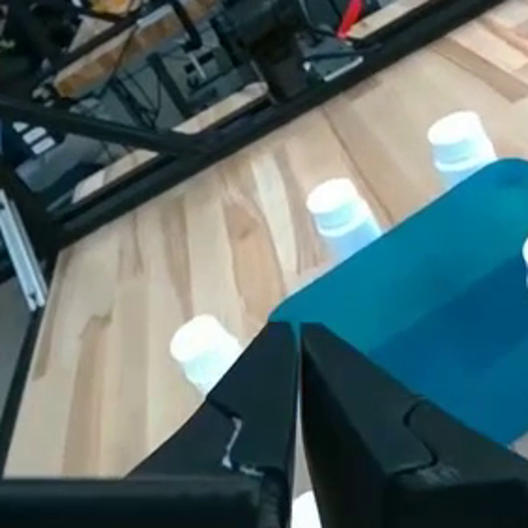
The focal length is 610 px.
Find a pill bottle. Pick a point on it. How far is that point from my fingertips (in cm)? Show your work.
Where the fingertips would meet: pixel (307, 356), depth ~ 10.9 cm
Pill bottle: pixel (463, 148), depth ~ 40.9 cm
Ahead = object depth - fingertip depth = 40.9 - 10.9 = 30.0 cm
Right of the fingertips ~ 13.4 cm
Down from the fingertips ~ -8.8 cm
Straight-line distance = sqrt(ahead**2 + right**2 + down**2) = sqrt(30.0**2 + 13.4**2 + (-8.8)**2) = 34.0 cm
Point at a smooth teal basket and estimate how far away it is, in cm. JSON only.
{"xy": [425, 300], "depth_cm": 40.6}
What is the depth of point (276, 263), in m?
0.532
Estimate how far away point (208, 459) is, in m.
0.061
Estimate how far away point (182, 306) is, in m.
0.556
